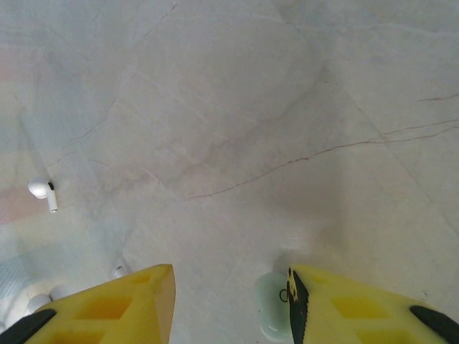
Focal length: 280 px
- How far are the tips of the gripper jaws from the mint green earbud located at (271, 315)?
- ~1.0 inches
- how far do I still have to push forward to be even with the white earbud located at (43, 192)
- ~5.4 inches
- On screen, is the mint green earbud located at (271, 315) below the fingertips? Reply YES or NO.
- YES
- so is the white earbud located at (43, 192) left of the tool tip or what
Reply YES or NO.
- YES
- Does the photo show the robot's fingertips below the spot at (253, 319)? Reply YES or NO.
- NO
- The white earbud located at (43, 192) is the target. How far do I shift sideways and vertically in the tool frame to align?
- left: 6.2 inches and down: 1.8 inches
